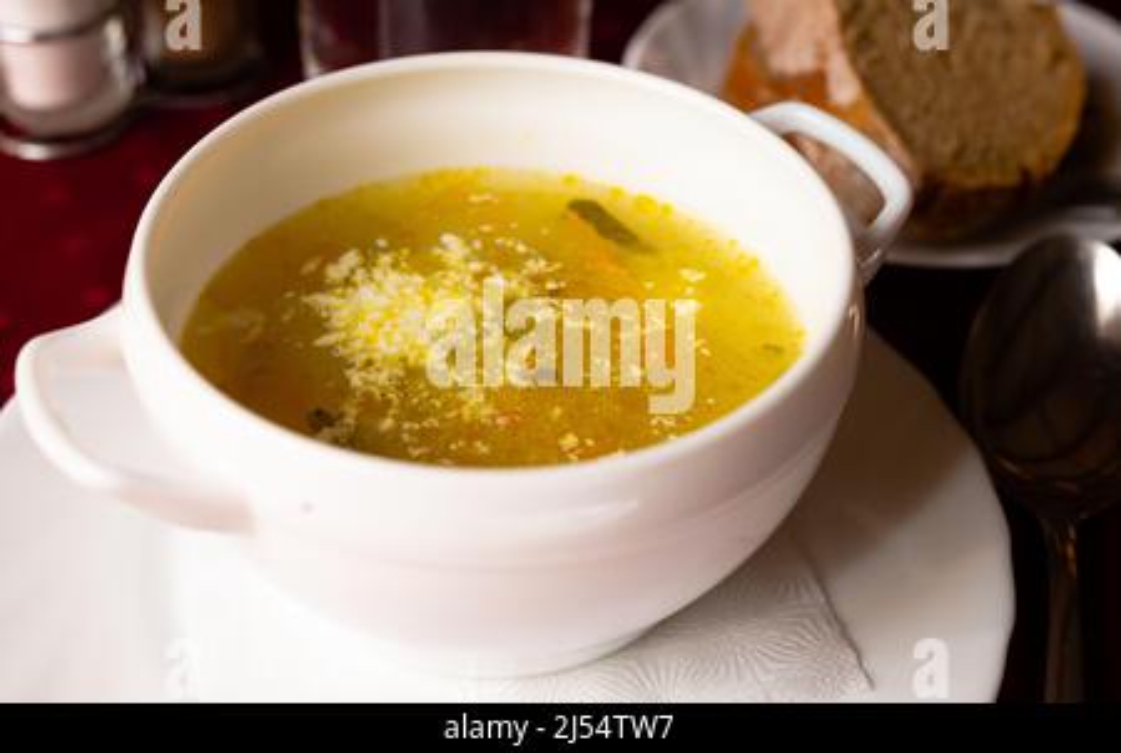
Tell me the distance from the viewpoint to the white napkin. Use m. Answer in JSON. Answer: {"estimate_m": 0.403}
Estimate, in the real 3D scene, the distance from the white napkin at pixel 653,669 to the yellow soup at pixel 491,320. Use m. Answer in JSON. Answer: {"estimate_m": 0.065}
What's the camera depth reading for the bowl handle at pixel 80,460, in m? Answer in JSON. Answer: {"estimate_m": 0.368}
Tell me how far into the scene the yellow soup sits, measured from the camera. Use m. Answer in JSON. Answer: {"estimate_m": 0.414}
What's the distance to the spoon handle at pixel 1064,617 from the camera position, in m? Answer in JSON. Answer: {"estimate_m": 0.431}
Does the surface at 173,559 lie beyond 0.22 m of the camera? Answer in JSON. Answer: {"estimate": true}
